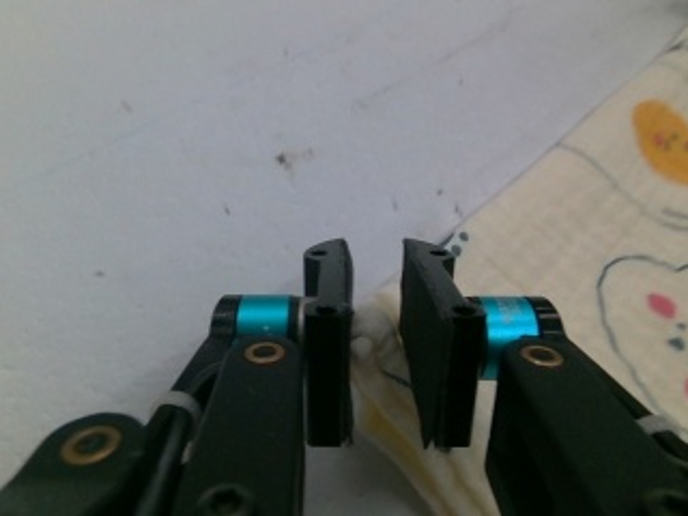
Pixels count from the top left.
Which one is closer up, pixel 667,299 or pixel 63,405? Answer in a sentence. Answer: Of pixel 667,299 and pixel 63,405, the shallower in depth is pixel 63,405.
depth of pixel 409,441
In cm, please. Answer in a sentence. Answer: The z-distance from the camera to pixel 409,441 is 9.5 centimeters.
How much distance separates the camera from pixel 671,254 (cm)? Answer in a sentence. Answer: From where the picture was taken, pixel 671,254 is about 15.8 centimeters away.
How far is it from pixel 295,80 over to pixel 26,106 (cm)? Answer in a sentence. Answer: As the crow flies, pixel 295,80 to pixel 26,106 is 9.3 centimeters.
